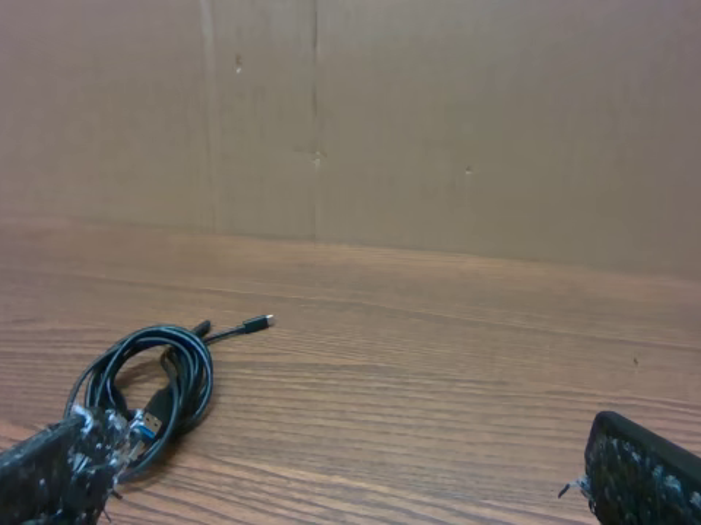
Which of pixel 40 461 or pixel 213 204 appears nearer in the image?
pixel 40 461

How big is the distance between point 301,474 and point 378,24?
472 mm

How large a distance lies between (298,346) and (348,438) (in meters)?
0.119

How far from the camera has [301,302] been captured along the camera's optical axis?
1.660 feet

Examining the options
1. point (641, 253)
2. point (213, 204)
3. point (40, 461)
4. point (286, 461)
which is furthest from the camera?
point (213, 204)

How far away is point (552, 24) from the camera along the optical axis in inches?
19.72

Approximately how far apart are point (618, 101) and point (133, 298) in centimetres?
57.3

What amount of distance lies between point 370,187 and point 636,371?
360mm

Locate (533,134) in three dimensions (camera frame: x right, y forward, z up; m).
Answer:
(0.215, 0.549, 0.150)

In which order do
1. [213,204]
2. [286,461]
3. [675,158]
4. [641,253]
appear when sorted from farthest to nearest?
[213,204] > [641,253] > [675,158] > [286,461]

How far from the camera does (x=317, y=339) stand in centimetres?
44.4

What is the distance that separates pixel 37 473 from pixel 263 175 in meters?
0.587

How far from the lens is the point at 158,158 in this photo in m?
0.655

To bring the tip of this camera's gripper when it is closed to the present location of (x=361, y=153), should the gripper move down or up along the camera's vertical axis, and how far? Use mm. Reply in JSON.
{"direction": "up", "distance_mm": 172}

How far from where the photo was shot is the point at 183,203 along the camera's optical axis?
0.676m

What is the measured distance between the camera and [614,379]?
1.290 feet

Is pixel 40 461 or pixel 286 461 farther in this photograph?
pixel 286 461

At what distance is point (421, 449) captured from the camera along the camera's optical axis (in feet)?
1.068

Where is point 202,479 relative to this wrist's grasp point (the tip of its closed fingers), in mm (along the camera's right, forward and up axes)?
(-96, 209, -104)

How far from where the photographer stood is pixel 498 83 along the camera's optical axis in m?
0.535

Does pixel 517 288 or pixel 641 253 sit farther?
pixel 641 253

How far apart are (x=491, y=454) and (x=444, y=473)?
0.038 meters

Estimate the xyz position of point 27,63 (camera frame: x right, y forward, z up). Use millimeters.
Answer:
(-435, 637, 268)

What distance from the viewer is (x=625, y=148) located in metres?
0.535

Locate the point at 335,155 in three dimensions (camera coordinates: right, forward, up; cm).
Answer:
(-1.9, 60.6, 13.7)

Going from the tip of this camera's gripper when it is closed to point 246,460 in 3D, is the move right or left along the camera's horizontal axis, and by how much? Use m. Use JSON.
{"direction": "left", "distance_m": 0.071}

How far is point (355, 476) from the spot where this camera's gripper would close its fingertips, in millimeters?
236
